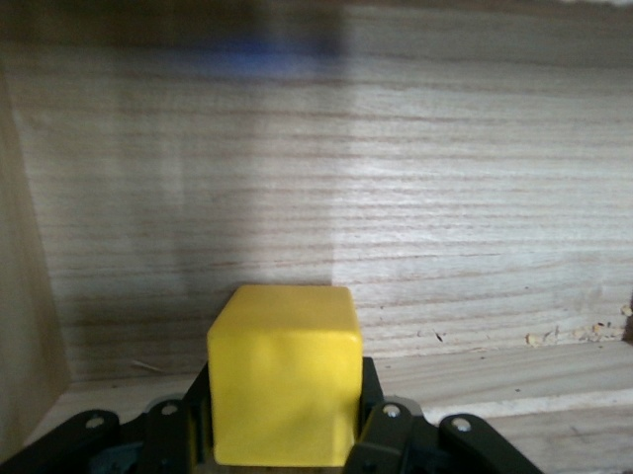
<question>Find out if the block at (x=285, y=370) is farther than 56mm from the camera
True or false?</question>
<answer>True.</answer>
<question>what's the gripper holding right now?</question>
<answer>a yellow block</answer>
<question>In the actual world, the pale drawer floor at (x=445, y=248) is how far from the block at (x=285, y=370)? (Unit: millimetres) Leave out the unit.</question>
<answer>100</answer>
<question>Give the depth of the pale drawer floor at (x=445, y=248) relative to the camera. (Unit: millimetres) Leave out the unit.</question>
<answer>184</answer>
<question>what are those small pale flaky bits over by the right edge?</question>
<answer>look like wood shavings</answer>
<question>Depth to point (x=208, y=219), please. (Unit: millimetres) Leave out the unit.</question>
<answer>166</answer>
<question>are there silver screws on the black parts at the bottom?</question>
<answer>yes, there are</answer>
